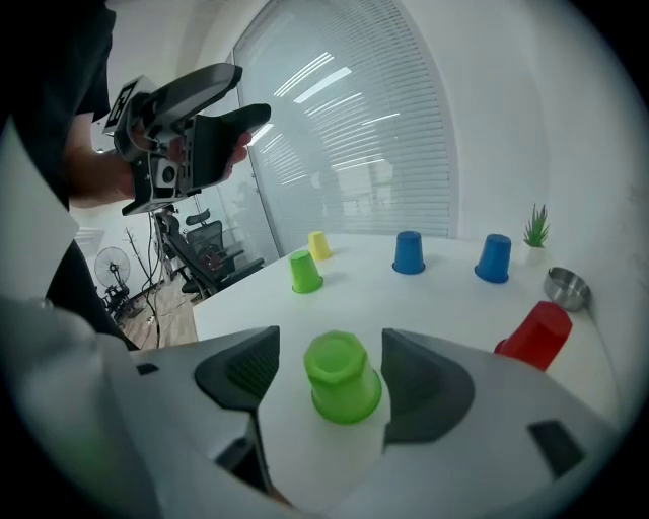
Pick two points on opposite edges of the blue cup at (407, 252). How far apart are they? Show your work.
Actual size ≈ 5.8 cm
Endpoints: (394, 252), (422, 252)
Apparent size = 422 - 394 = 28 px
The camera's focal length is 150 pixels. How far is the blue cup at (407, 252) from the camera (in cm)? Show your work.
Depth = focal length · actual size / apparent size = 150 · 5.8 / 28 = 31.1 cm
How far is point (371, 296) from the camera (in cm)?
26.9
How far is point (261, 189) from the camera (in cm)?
96.8
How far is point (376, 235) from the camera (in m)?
0.554
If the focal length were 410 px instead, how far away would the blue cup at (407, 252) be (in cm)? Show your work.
Depth = focal length · actual size / apparent size = 410 · 5.8 / 28 = 84.9 cm
